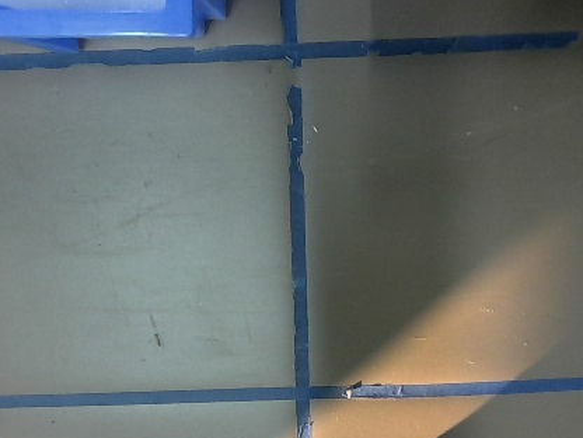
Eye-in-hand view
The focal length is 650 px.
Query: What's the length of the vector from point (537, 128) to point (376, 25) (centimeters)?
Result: 12.7 centimeters.
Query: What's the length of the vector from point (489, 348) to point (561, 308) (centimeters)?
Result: 5.7 centimeters.
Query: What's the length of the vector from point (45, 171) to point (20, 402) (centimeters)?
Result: 17.3 centimeters.
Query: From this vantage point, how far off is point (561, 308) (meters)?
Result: 0.458 meters.
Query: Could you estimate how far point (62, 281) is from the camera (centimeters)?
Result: 45.5 centimeters.
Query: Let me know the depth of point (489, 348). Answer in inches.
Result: 18.3 inches.
